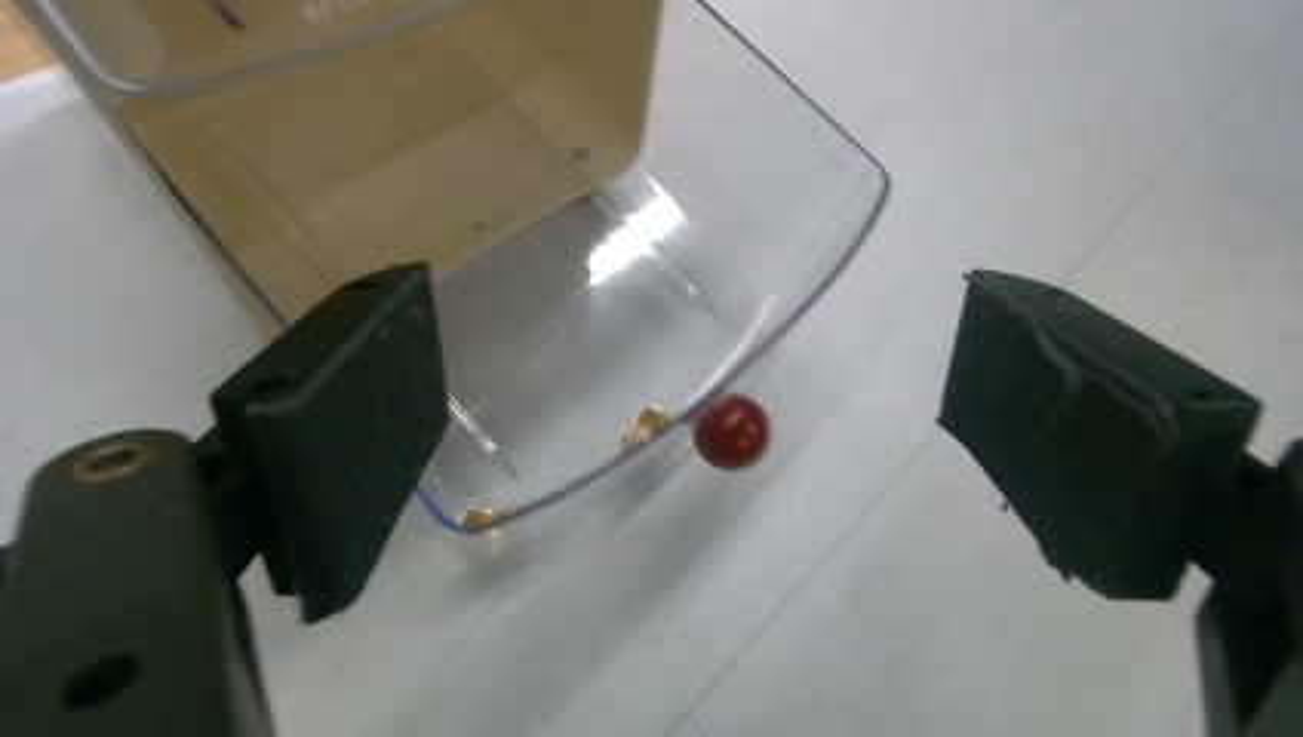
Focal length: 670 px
Input: Depth reading at the red knob?
[1] 7.6 cm
[2] 14.5 cm
[3] 27.5 cm
Output: 2
Input: Teleop here, how wide is the red knob so I can set the jaws?
Output: 1.7 cm
